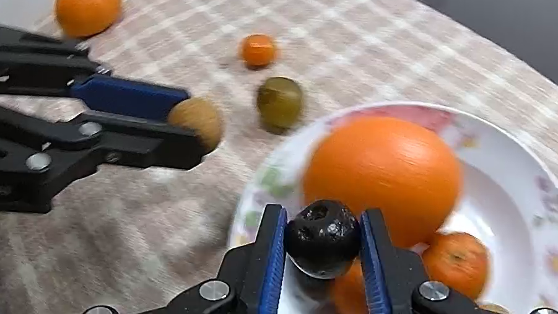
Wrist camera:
Jaw opening for the dark wrinkly fruit seen at 322,239 in inches? Leave out the unit.
0.9
Depth-wise, which is further back, the dark wrinkly fruit seen at 322,239 or the big orange seen at 381,177?
big orange
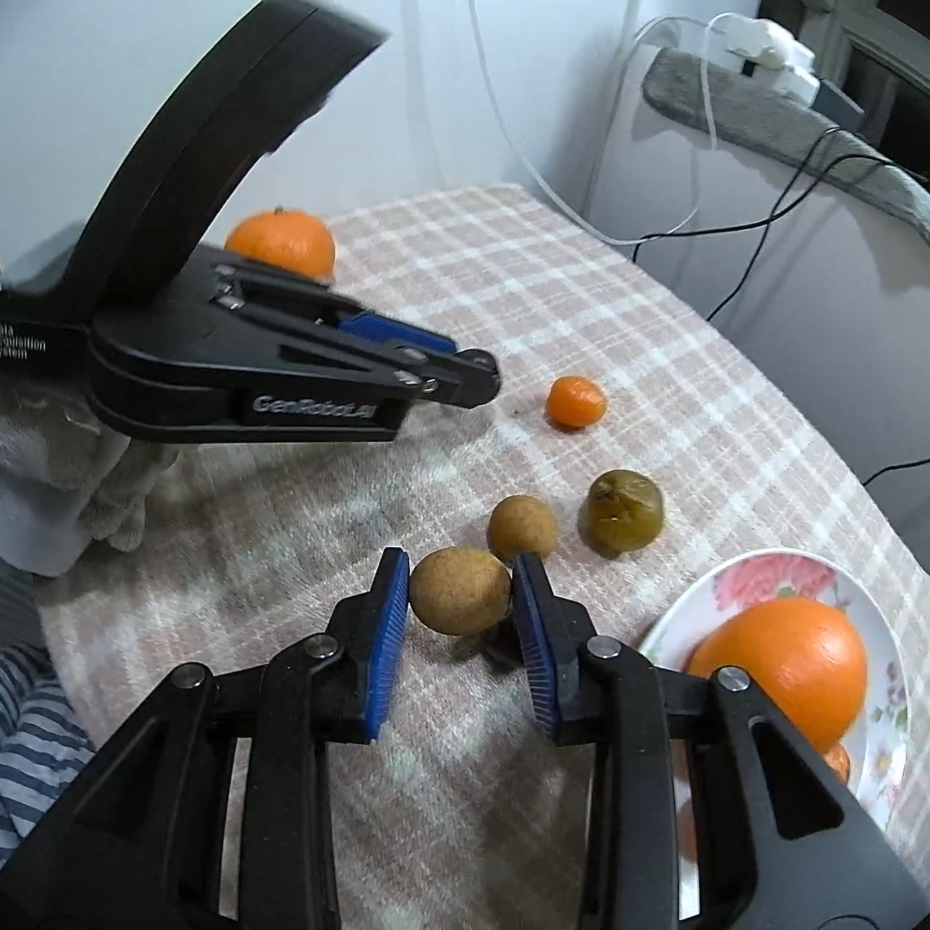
Jaw opening for the small orange seen at 576,403 in inches? Leave out the unit.
1.2
Depth-wise, which is further back, the brown fruit seen at 459,591 or the greenish fruit seen at 622,512?
greenish fruit
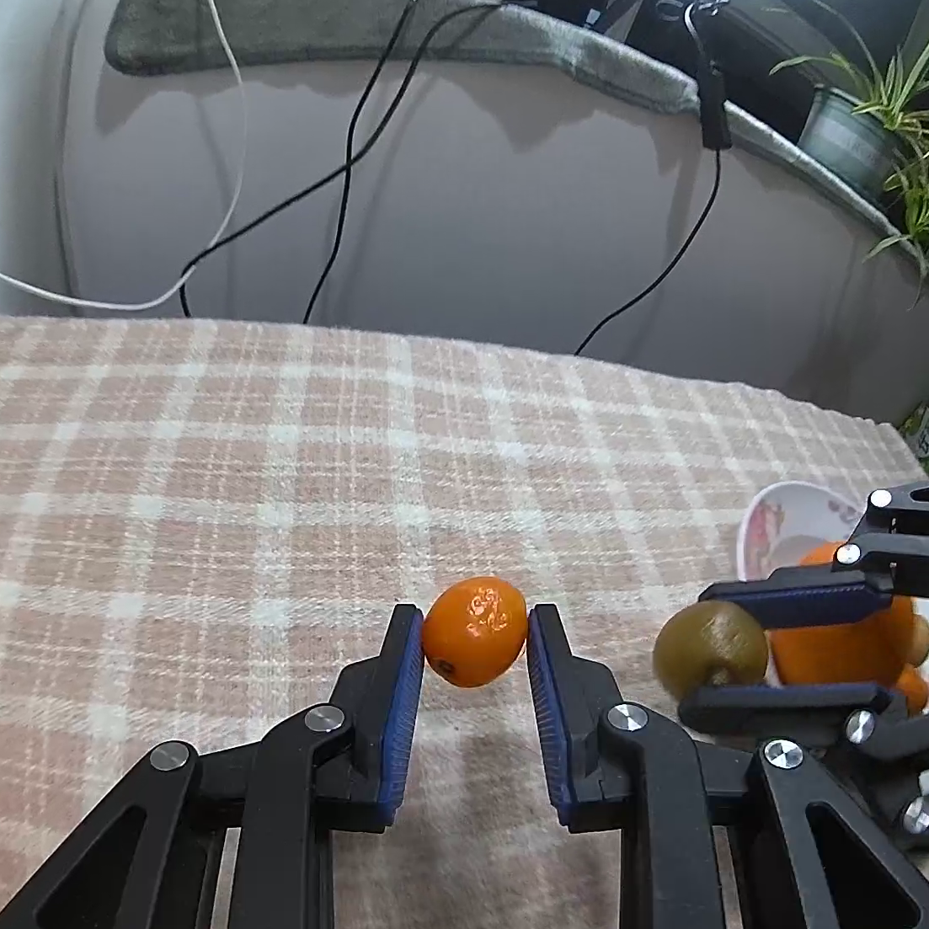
Jaw opening for the small mandarin seen at 475,632 in inches? Leave out the unit.
0.9
Depth-wise, which is further back, the small mandarin seen at 475,632 or the checked cloth seen at 233,476?
checked cloth
